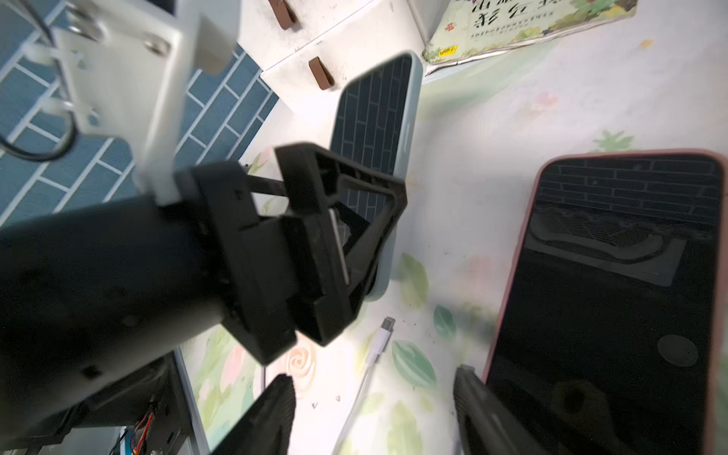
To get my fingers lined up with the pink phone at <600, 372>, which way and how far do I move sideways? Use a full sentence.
Measured sideways from the fingers, the position of the pink phone at <600, 372> is 100 millimetres right.
